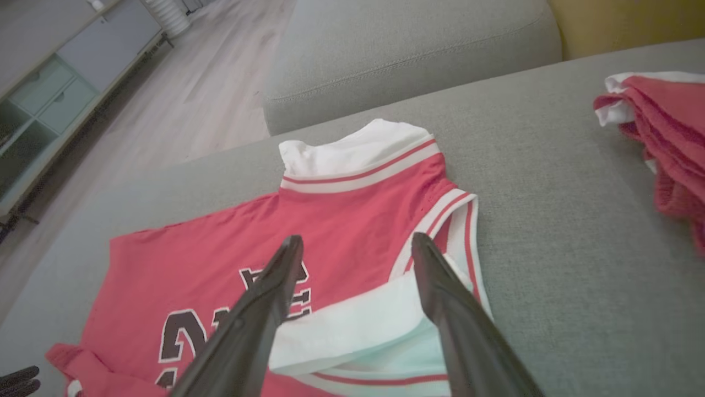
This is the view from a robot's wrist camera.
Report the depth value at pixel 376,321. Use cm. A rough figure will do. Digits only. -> 17
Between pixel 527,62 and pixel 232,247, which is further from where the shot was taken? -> pixel 527,62
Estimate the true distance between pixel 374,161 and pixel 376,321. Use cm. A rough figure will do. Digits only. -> 14
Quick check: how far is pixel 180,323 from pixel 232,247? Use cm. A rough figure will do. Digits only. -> 8
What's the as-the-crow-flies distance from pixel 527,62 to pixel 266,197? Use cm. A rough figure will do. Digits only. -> 46
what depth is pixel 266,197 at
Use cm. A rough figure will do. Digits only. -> 29
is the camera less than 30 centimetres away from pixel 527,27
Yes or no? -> No.
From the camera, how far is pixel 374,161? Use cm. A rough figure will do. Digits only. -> 24
